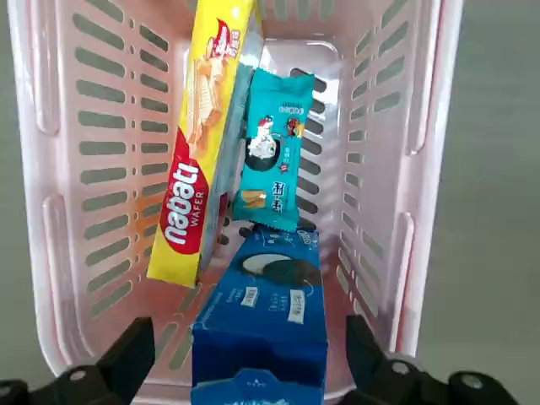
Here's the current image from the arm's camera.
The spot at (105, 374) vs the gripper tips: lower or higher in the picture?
lower
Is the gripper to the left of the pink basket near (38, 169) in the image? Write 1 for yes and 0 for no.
0
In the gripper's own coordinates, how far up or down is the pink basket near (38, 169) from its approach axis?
7.1 centimetres up
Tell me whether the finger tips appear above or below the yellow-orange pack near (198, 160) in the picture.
below
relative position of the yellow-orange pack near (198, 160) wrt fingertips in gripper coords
3.7 centimetres left, 7.6 centimetres up, 6.0 centimetres forward
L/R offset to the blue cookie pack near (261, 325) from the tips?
0.5 centimetres right
